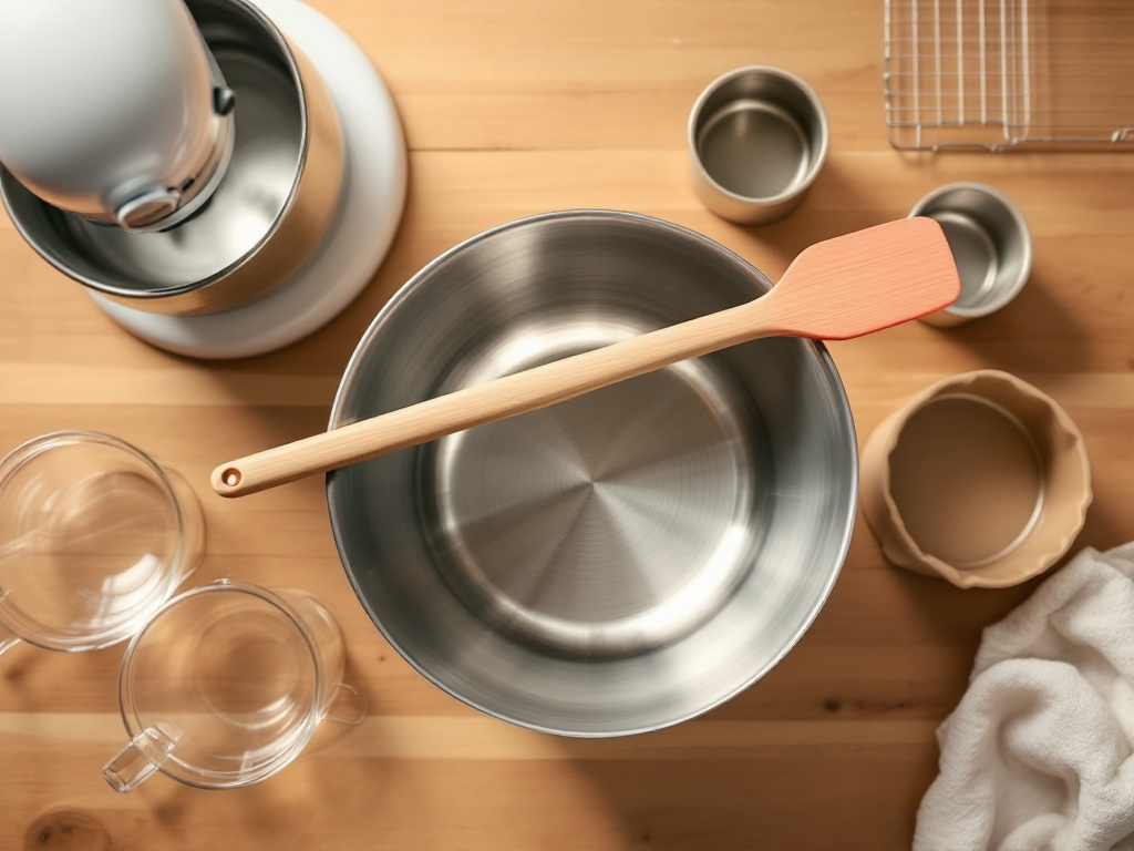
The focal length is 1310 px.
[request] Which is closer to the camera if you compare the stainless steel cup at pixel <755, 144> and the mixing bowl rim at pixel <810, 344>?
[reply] The mixing bowl rim
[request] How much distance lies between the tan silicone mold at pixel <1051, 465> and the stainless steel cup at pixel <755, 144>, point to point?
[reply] 19.2 centimeters
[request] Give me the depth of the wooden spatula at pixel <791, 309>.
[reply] 49.3 centimeters
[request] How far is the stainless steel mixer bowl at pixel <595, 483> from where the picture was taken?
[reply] 57.5 centimeters
